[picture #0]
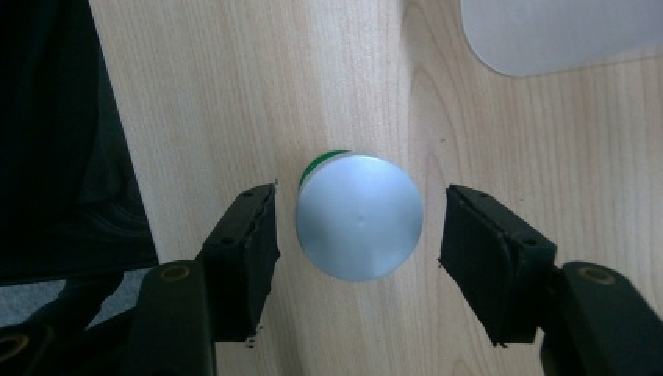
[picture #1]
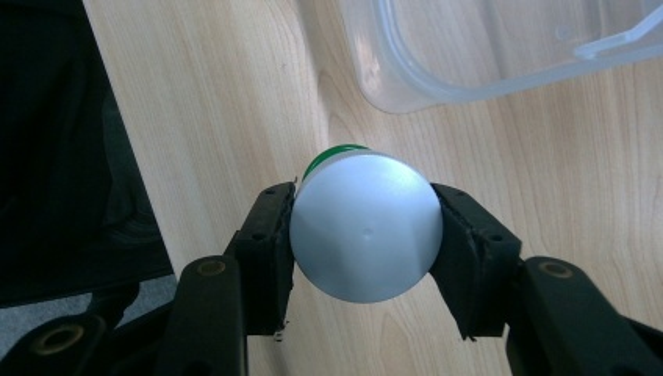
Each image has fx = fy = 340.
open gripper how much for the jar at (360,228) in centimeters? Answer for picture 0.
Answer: I'd estimate 3.3 centimeters.
